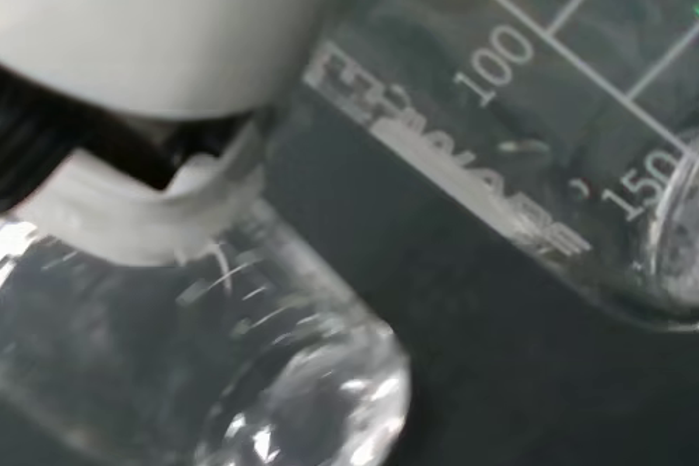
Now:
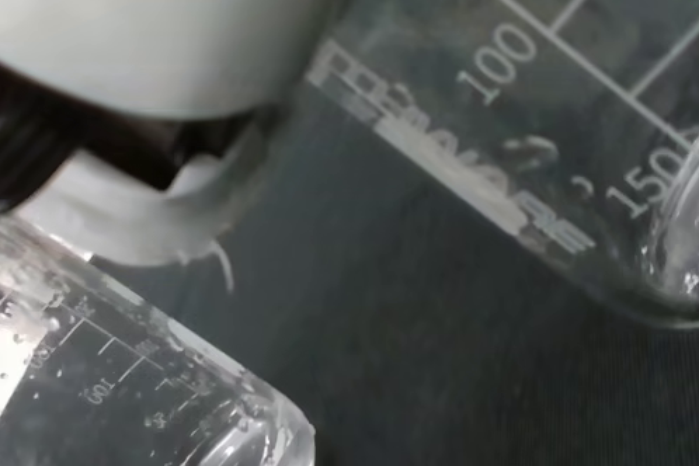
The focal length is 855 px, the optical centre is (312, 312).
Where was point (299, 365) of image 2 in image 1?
[380, 295]
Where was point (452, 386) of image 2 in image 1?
[568, 347]
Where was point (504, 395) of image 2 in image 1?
[630, 365]
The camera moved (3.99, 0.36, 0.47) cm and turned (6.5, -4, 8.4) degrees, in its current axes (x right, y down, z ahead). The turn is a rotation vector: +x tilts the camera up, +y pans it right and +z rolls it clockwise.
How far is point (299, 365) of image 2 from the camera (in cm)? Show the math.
In image 1: (380, 295)
Lens distortion: small
With the camera's turn undone = (380, 295) rotated by (-6.5, 4, -8.4) degrees = (445, 378)
Disparity in x = 445 - 299 = 146 px
Pixels from centre = 445 - 312 = 133 px
Depth = (focal length * move right - pixels from centre * move ahead) / disparity = (855 * 3.99 - 133 * 0.47) / 146 = (3411.45 - 62.51) / 146 = 3348.94 / 146 = 22.9 cm
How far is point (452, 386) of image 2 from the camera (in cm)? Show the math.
In image 1: (568, 347)
Lens distortion: small
With the camera's turn undone = (568, 347) rotated by (-6.5, 4, -8.4) degrees = (647, 403)
Disparity in x = 647 - 452 = 195 px
Pixels from centre = 647 - 312 = 335 px
Depth = (focal length * move right - pixels from centre * move ahead) / disparity = (855 * 3.99 - 335 * 0.47) / 195 = (3411.45 - 157.45) / 195 = 3254 / 195 = 16.7 cm
